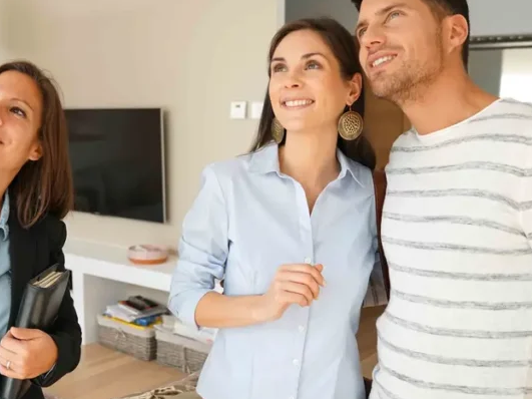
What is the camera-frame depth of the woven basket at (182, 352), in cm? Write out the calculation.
Edges: (154, 333), (208, 352)
True size across the line of sight: about 33.6 cm
Size in the image = sqrt((208 - 154)^2 + (352 - 333)^2) = 57 px
Focal length: about 690 px
Depth = focal length * true size / size in the image = 690 * 33.6 / 57 = 406.7 cm
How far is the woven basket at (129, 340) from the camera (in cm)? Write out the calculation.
Edges: (96, 331), (156, 345)
True size across the line of sight: about 38.2 cm
Size in the image = sqrt((156 - 96)^2 + (345 - 331)^2) = 62 px
Depth = focal length * true size / size in the image = 690 * 38.2 / 62 = 425.1 cm
